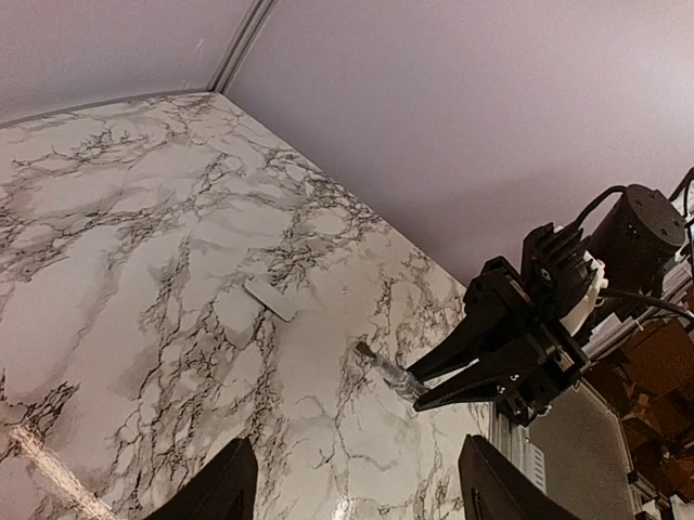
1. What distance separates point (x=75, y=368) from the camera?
About 202 mm
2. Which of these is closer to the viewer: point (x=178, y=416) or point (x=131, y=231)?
Point (x=178, y=416)
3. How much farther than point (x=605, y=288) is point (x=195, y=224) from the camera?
About 159 mm
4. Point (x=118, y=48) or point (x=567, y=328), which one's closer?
Point (x=567, y=328)
